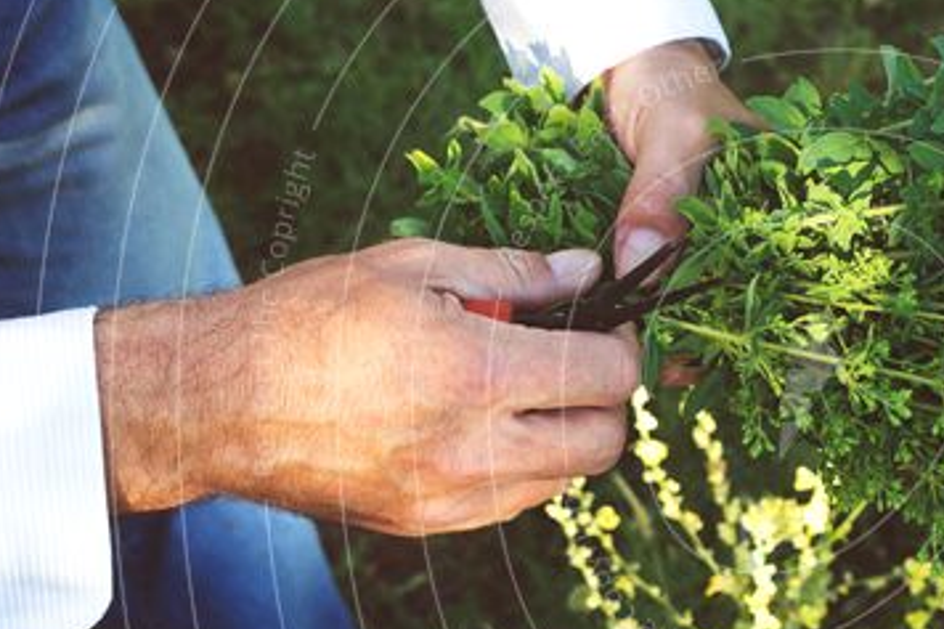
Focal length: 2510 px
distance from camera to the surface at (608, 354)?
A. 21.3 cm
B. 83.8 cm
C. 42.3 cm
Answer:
B
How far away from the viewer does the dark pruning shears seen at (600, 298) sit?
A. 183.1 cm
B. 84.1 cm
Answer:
B
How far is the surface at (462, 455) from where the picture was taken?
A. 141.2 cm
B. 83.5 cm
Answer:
B
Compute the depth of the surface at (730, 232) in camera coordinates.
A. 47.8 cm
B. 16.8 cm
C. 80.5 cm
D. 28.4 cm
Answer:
C
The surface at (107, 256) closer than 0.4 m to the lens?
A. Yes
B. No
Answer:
B
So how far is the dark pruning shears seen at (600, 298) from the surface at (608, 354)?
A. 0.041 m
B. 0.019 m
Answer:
B
